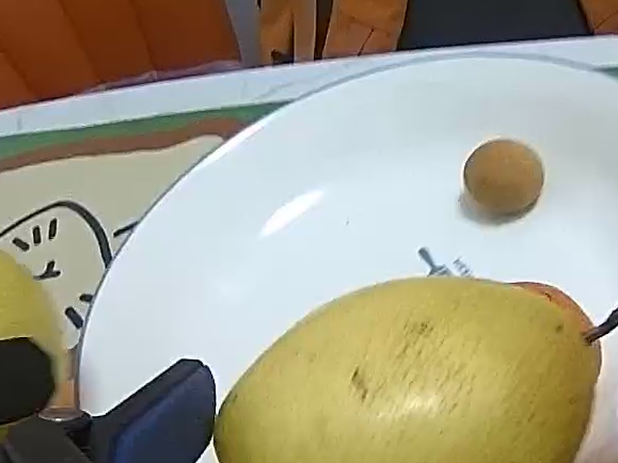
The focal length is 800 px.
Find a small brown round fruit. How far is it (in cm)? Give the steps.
Pixel: (501, 174)
Edges: (463, 178), (542, 178)
Size in pixels = 542 − 463 = 79 px
Actual size ≈ 2.7 cm
Depth = focal length × actual size ÷ size in pixels = 800 × 2.7 ÷ 79 = 27.3 cm
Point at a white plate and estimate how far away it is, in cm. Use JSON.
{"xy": [341, 193], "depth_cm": 30.1}
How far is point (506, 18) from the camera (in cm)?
55.9
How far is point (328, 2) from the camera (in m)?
0.615
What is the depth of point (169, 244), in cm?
27.9
